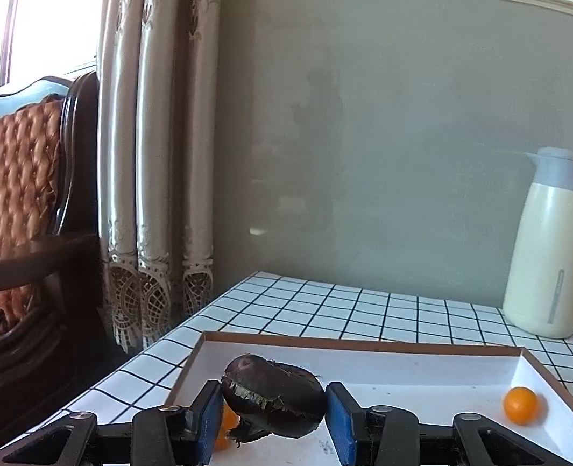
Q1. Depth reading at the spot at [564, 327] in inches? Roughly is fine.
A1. Close to 19 inches.

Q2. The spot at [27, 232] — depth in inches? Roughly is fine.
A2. I'd estimate 27 inches.

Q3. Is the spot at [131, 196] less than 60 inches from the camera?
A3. Yes.

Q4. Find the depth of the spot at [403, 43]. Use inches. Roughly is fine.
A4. Roughly 25 inches.

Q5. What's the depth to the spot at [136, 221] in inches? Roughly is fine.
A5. I'd estimate 25 inches.

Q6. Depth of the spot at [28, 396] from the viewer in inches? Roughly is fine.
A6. Roughly 22 inches.

